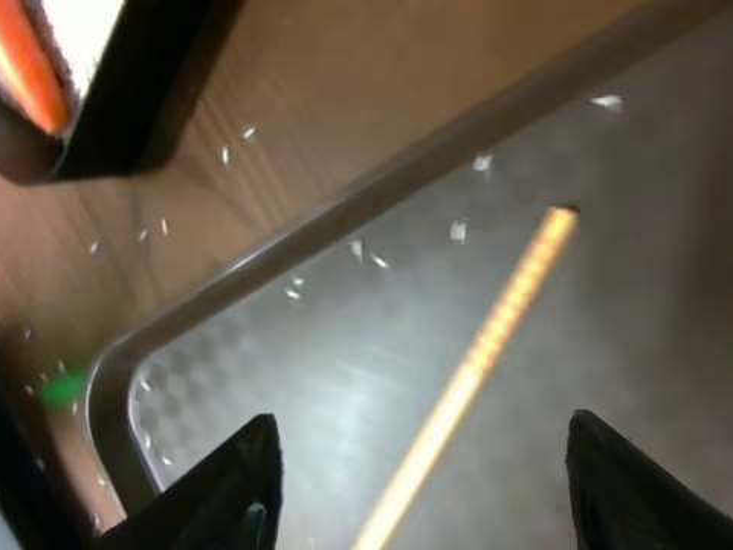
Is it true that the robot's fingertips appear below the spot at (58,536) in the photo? No.
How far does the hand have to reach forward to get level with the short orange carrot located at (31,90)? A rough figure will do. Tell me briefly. Looks like 0.18 m.
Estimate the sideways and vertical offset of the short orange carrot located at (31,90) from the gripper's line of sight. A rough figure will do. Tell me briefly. Just 0.20 m left and 0.05 m up.
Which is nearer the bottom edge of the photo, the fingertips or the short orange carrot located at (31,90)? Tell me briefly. The fingertips are nearer the bottom of the photo than the short orange carrot located at (31,90).
